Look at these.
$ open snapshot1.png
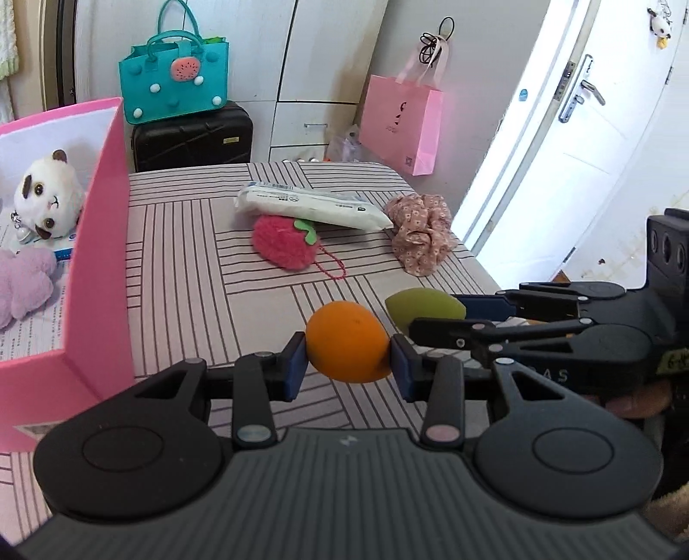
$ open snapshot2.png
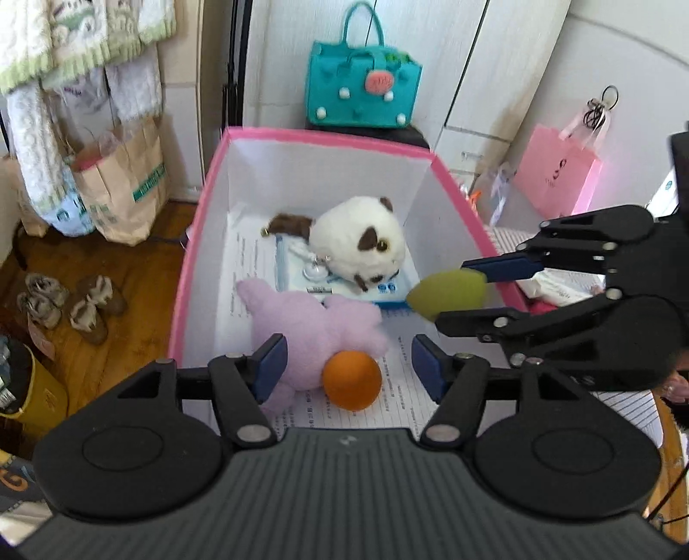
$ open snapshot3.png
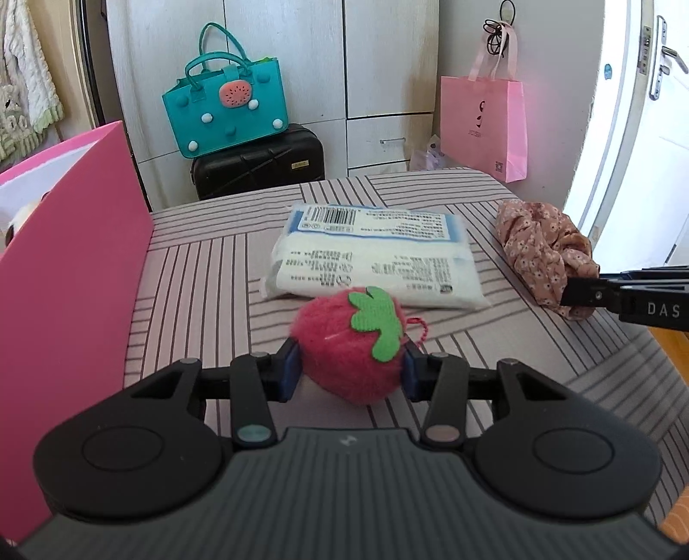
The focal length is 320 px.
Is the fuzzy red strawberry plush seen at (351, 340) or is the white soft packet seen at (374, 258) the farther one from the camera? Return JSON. {"estimate": "white soft packet"}
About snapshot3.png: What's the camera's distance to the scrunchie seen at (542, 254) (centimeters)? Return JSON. {"estimate_cm": 17.9}
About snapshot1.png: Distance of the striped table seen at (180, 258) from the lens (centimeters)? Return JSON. {"estimate_cm": 24.7}
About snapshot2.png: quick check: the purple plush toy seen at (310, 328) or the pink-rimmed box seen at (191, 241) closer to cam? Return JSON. {"estimate": "pink-rimmed box"}
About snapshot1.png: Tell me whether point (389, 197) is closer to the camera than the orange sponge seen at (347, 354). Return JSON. {"estimate": false}
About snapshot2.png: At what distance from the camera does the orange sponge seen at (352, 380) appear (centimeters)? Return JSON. {"estimate_cm": 19.1}
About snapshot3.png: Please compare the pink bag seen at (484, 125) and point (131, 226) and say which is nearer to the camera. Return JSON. {"estimate": "point (131, 226)"}
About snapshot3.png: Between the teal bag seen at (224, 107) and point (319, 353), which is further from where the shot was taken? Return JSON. {"estimate": "teal bag seen at (224, 107)"}
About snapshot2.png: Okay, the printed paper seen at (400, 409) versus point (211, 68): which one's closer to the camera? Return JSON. {"estimate": "printed paper seen at (400, 409)"}
